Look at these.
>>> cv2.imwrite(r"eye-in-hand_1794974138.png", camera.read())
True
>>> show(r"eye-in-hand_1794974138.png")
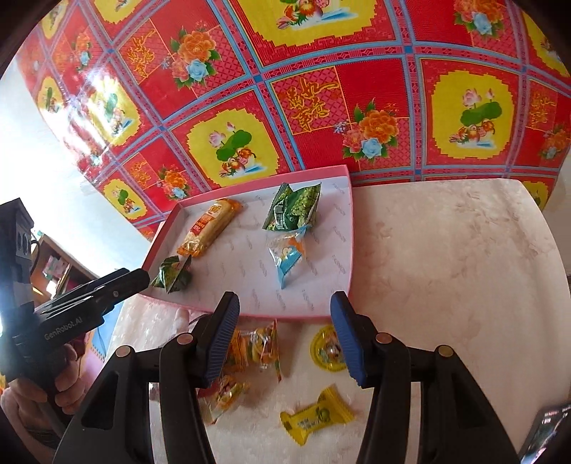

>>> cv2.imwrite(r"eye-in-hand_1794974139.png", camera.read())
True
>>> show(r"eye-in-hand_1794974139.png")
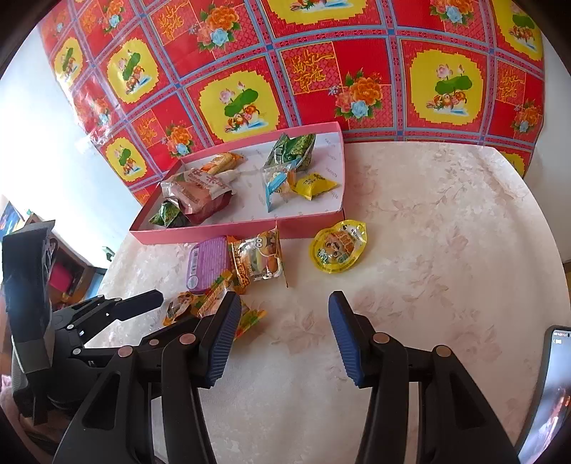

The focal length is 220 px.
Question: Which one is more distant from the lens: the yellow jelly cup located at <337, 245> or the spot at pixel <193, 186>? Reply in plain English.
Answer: The spot at pixel <193, 186> is further.

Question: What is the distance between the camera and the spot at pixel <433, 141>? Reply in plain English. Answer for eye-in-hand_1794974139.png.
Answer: Close to 25 centimetres.

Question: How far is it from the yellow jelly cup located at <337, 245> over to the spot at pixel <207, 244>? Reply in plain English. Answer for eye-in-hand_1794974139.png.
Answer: My estimate is 12 centimetres.

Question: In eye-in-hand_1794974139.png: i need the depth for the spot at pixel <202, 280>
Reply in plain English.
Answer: Close to 18 centimetres.

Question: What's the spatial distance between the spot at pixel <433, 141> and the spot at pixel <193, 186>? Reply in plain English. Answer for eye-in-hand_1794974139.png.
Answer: My estimate is 33 centimetres.

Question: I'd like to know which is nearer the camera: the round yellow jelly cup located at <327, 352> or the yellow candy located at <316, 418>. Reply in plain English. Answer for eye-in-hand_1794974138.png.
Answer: The yellow candy is nearer the lens.

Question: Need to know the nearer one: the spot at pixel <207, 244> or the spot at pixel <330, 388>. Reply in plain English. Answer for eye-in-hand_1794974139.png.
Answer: I'd say the spot at pixel <330, 388>.

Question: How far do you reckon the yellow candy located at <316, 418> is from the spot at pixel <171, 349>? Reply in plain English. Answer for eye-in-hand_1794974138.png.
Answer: About 11 centimetres apart.

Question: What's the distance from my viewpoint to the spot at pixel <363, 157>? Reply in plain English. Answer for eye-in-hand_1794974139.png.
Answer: Somewhere near 25 centimetres.

